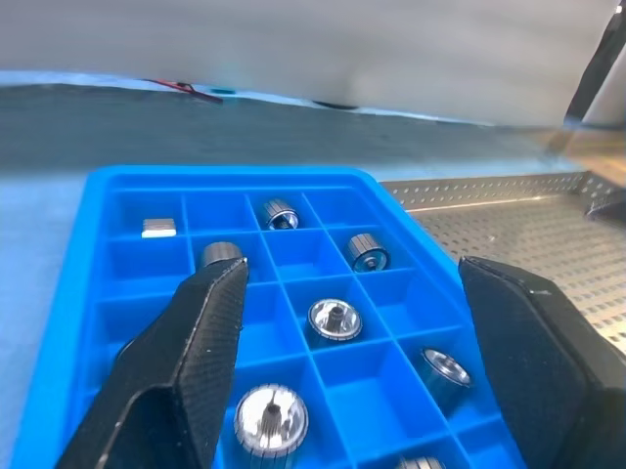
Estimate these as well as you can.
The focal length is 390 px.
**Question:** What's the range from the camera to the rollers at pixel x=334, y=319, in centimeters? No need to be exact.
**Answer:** Its depth is about 23 centimetres.

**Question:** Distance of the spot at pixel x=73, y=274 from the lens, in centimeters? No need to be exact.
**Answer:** It's roughly 18 centimetres from the lens.

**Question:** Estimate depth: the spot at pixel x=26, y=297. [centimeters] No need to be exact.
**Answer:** I'd say 23 centimetres.

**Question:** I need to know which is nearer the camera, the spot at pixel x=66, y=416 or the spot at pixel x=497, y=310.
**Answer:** That would be the spot at pixel x=497, y=310.

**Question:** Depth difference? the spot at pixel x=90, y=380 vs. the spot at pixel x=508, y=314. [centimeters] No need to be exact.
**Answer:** Roughly 8 centimetres farther from the camera.

